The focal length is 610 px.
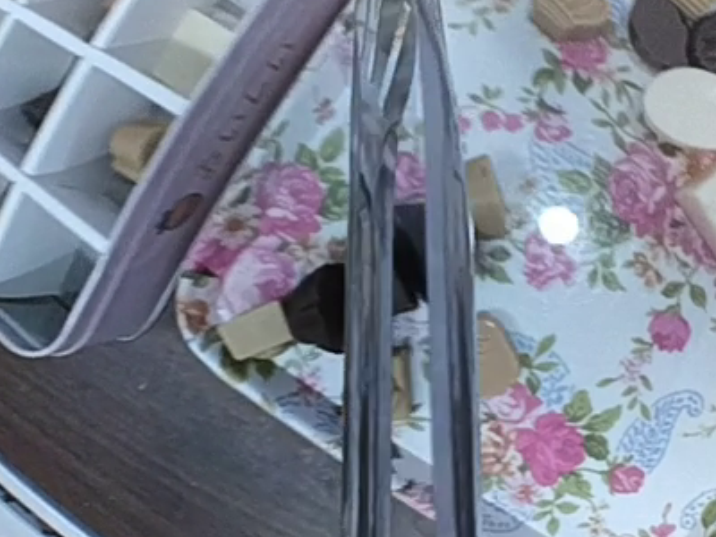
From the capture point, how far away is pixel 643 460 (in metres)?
0.188

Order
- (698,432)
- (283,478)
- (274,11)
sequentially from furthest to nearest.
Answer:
1. (283,478)
2. (698,432)
3. (274,11)

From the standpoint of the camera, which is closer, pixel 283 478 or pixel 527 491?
pixel 527 491

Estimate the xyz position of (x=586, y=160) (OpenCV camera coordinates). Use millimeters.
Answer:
(75, -37, 189)

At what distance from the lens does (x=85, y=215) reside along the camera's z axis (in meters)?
0.175

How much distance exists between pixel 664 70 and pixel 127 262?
177 mm

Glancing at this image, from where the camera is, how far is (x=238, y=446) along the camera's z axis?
217 millimetres

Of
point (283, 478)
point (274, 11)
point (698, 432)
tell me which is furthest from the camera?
point (283, 478)

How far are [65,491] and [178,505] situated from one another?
0.057m

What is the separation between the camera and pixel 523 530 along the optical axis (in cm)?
19.2

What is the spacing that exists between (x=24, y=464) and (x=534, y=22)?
10.78 inches

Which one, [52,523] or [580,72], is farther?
[52,523]

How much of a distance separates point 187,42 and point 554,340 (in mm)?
161

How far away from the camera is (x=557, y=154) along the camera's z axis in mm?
191

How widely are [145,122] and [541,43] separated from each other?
137 mm

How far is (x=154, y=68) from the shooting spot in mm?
197

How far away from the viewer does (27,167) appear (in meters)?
0.175

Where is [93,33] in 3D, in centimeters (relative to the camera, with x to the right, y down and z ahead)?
(-10.4, -9.3, 21.2)

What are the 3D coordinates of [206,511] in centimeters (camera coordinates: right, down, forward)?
(-6.0, 9.4, 22.0)

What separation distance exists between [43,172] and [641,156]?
0.644 ft

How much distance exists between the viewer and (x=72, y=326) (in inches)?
6.49

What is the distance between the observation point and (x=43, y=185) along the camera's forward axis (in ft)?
0.577
